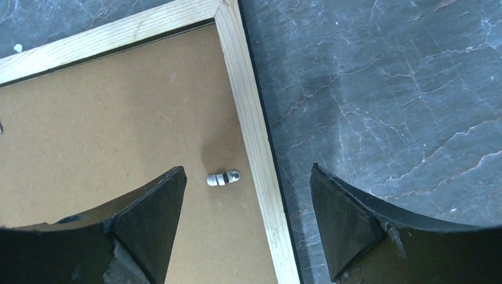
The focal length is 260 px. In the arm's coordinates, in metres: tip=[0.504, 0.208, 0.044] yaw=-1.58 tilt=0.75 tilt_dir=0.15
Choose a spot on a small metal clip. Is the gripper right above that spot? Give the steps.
Small metal clip: at (218, 178)
Where the gripper would land: (251, 165)
Error right in the image ≈ -0.024 m
Error up in the image ≈ -0.012 m
Image right, in the arm's axes = (cos(yaw), sin(yaw)) = (cos(-1.58), sin(-1.58)) = (-0.009, -1.000)
Image up, in the arm's axes = (-sin(yaw), cos(yaw)) = (1.000, -0.009)
Move = error right * image right + error up * image up = -0.024 * (-0.009, -1.000) + (-0.012) * (1.000, -0.009) = (-0.012, 0.024) m
Goal = tip + move = (0.504, 0.208) + (-0.012, 0.024) = (0.492, 0.232) m
Length of the move = sqrt((-0.012)^2 + 0.024^2) = 0.027 m
Lined up (within 0.02 m)? 0.027 >= 0.02, so no
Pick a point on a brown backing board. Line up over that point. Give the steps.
Brown backing board: at (126, 116)
Where the gripper would land: (251, 165)
Error right in the image ≈ -0.093 m
Error up in the image ≈ 0.030 m
Image right, in the arm's axes = (cos(yaw), sin(yaw)) = (cos(-1.58), sin(-1.58)) = (-0.009, -1.000)
Image up, in the arm's axes = (-sin(yaw), cos(yaw)) = (1.000, -0.009)
Move = error right * image right + error up * image up = -0.093 * (-0.009, -1.000) + 0.030 * (1.000, -0.009) = (0.031, 0.093) m
Goal = tip + move = (0.504, 0.208) + (0.031, 0.093) = (0.535, 0.301) m
Length of the move = sqrt(0.031^2 + 0.093^2) = 0.098 m
Lined up already (within 0.02 m)? 0.098 >= 0.02, so no
